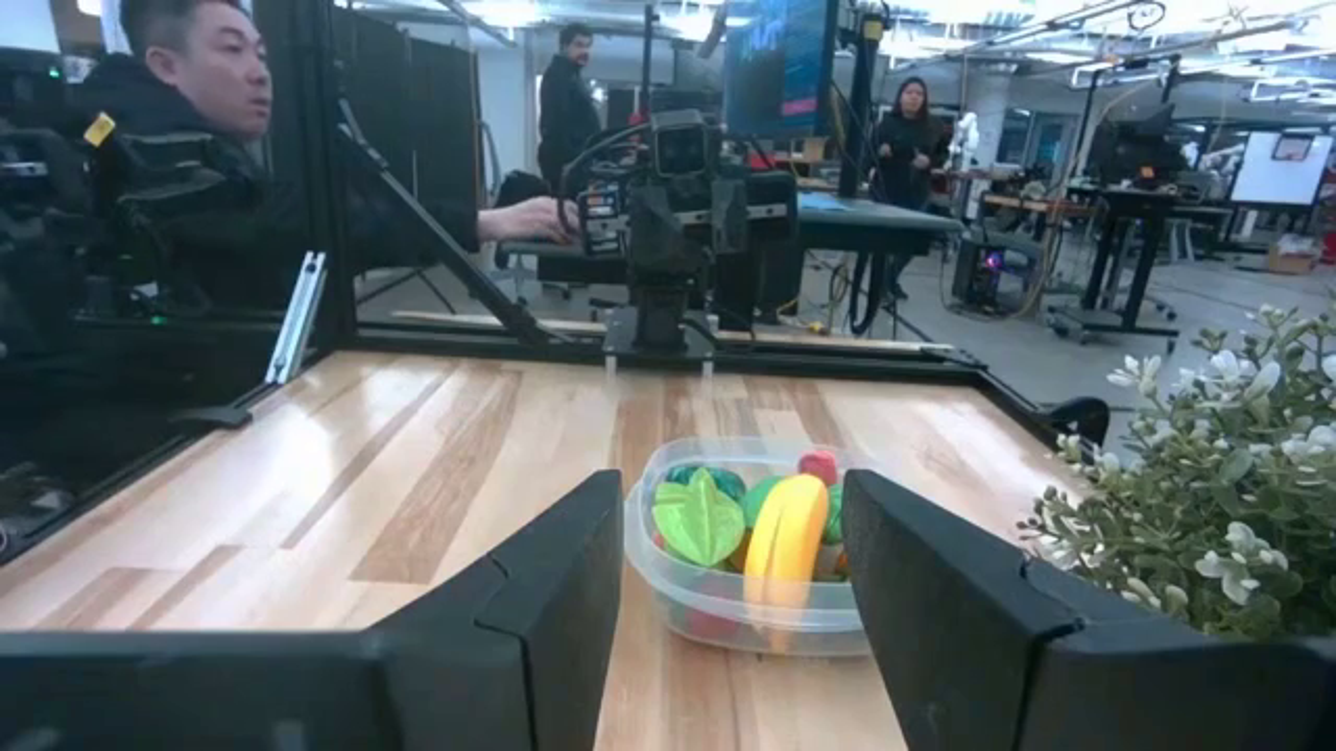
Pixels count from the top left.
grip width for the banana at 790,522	3.3 centimeters
